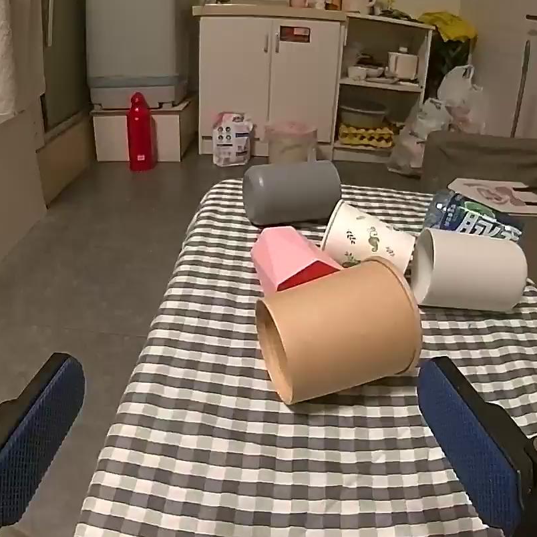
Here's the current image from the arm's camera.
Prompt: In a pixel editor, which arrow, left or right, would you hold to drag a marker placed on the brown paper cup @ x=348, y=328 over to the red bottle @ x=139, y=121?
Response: left

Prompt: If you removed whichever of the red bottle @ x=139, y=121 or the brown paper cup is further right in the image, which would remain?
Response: the red bottle

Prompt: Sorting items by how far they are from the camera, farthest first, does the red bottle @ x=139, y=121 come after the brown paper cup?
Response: no

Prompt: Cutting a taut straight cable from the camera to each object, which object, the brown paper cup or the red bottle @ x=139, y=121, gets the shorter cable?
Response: the brown paper cup

